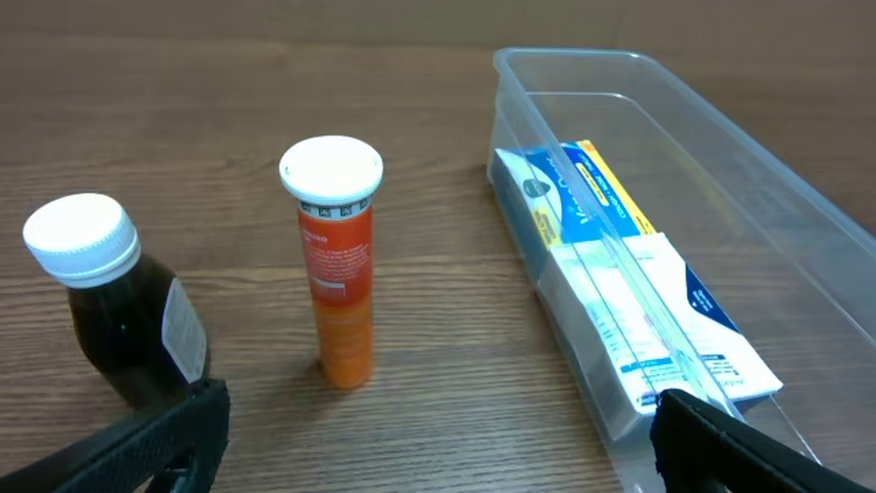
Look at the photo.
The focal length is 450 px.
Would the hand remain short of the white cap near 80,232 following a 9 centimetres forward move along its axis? No
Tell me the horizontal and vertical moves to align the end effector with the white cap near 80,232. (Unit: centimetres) left by 12.1, then up by 1.1
